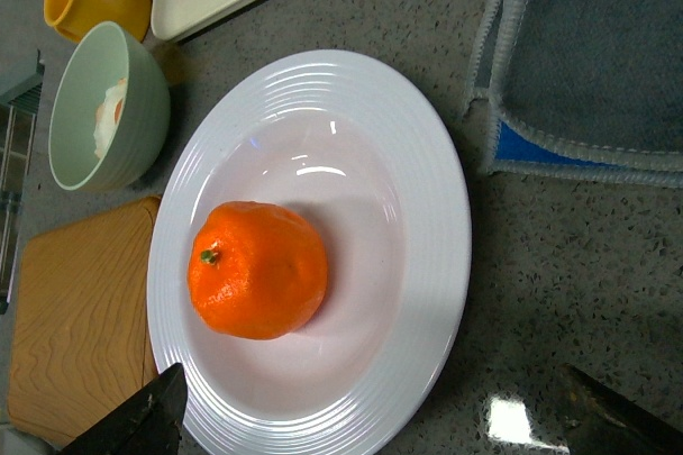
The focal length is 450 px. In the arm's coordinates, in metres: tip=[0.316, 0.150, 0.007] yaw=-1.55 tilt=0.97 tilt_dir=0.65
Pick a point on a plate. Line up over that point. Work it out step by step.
Plate: pixel (325, 135)
Spot straight below the gripper: (513, 375)
Gap right in the image ~ -0.080 m
Gap up in the image ~ 0.123 m
Image right, in the arm's axes = (cos(yaw), sin(yaw)) = (cos(-1.55), sin(-1.55)) = (0.021, -1.000)
Image up, in the arm's axes = (-sin(yaw), cos(yaw)) = (1.000, 0.021)
Move = gap right * image right + gap up * image up = -0.080 * (0.021, -1.000) + 0.123 * (1.000, 0.021) = (0.121, 0.083) m
Goal = tip + move = (0.316, 0.150) + (0.121, 0.083) = (0.437, 0.233) m
Length of the move = sqrt(0.121**2 + 0.083**2) = 0.147 m
Lined up before moving (within 0.02 m)? 0.147 >= 0.02, so no
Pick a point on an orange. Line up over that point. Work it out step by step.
Orange: pixel (257, 275)
Spot straight below the gripper: (513, 375)
Gap right in the image ~ -0.090 m
Gap up in the image ~ 0.042 m
Image right, in the arm's axes = (cos(yaw), sin(yaw)) = (cos(-1.55), sin(-1.55)) = (0.021, -1.000)
Image up, in the arm's axes = (-sin(yaw), cos(yaw)) = (1.000, 0.021)
Move = gap right * image right + gap up * image up = -0.090 * (0.021, -1.000) + 0.042 * (1.000, 0.021) = (0.040, 0.091) m
Goal = tip + move = (0.316, 0.150) + (0.040, 0.091) = (0.356, 0.241) m
Length of the move = sqrt(0.040**2 + 0.091**2) = 0.099 m
Lined up before moving (within 0.02 m)? 0.099 >= 0.02, so no
